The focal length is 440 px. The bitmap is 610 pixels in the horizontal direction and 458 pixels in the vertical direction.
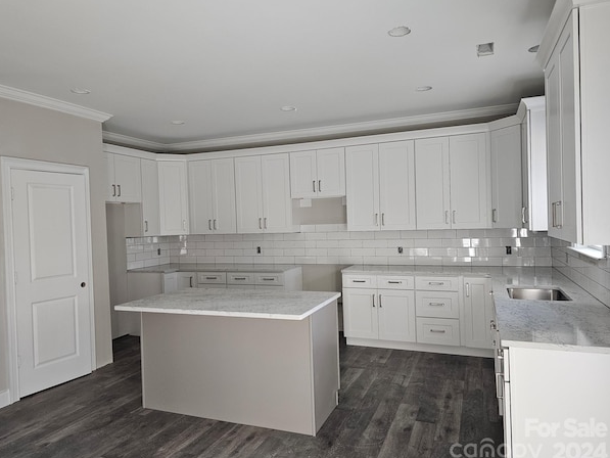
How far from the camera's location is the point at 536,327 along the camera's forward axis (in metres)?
2.37

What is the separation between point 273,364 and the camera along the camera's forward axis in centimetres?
314

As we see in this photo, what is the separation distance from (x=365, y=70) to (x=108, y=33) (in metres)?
1.90

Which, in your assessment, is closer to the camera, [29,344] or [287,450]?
[287,450]

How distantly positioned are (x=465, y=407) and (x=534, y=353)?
1.56 metres

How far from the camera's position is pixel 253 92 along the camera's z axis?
13.3 feet

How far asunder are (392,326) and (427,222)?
126 cm

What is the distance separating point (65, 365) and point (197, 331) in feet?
5.90

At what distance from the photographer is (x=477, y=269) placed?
16.3 feet

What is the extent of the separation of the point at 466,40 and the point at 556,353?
6.99ft

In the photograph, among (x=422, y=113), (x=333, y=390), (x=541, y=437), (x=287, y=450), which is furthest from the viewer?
(x=422, y=113)

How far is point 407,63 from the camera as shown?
3.44 metres

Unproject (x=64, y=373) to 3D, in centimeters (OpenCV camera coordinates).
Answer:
(-233, 140, 421)

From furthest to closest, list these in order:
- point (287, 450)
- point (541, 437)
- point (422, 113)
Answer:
point (422, 113), point (287, 450), point (541, 437)

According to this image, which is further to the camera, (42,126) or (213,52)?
(42,126)

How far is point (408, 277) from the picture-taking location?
4.87 meters

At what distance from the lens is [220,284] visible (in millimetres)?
5825

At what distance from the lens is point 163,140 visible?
622cm

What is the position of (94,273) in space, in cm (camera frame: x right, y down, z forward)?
(-221, 47, 456)

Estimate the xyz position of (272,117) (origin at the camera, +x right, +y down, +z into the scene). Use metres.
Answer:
(-0.38, -1.28, 5.01)

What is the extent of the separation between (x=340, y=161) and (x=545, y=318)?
329cm

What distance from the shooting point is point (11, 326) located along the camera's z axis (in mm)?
3741

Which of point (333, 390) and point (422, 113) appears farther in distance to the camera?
point (422, 113)
